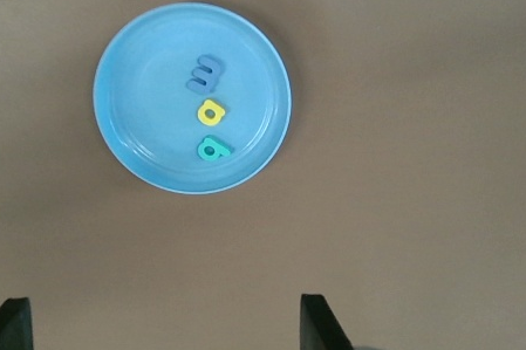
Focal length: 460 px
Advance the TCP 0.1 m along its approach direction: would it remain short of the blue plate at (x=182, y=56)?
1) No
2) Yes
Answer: 2
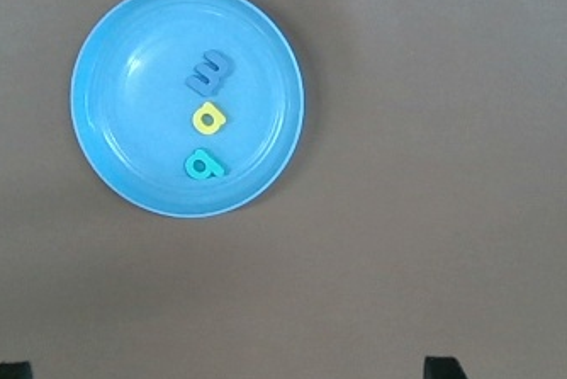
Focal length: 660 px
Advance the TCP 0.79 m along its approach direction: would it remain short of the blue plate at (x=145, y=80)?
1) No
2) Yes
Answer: 1
